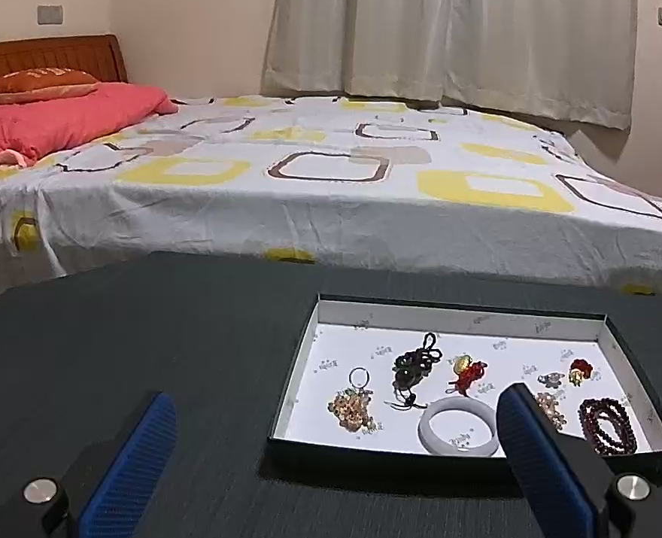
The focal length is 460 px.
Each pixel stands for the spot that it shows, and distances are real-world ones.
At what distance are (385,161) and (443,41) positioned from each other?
1.164m

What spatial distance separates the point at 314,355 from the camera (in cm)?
44.2

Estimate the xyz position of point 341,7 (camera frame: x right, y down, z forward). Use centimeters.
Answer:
(4.1, -112.7, 176.3)

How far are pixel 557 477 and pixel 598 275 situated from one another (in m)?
0.668

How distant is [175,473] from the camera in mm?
305

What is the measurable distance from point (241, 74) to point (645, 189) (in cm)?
204.5

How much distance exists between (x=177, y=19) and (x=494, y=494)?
7.510 feet

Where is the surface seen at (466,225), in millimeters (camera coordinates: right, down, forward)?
(198, -64, 656)

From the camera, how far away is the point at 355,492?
29.9 centimetres

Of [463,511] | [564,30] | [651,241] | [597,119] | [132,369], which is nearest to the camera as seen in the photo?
[463,511]

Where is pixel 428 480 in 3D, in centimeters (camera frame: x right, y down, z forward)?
(6.9, 15.0, 29.8)

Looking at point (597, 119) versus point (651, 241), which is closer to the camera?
point (651, 241)

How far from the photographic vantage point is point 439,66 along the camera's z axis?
1.779 metres

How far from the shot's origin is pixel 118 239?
73.9 cm

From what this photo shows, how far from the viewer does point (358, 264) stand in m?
0.686

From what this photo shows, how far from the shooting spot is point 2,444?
301 millimetres

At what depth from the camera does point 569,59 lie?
1648 millimetres

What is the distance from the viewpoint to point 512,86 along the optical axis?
174.4cm

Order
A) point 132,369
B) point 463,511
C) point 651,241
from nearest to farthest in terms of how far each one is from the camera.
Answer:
point 463,511, point 132,369, point 651,241

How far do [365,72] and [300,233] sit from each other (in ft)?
4.545

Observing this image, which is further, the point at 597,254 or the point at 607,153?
the point at 607,153

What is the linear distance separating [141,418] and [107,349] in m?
0.397

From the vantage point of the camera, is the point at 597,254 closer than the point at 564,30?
Yes
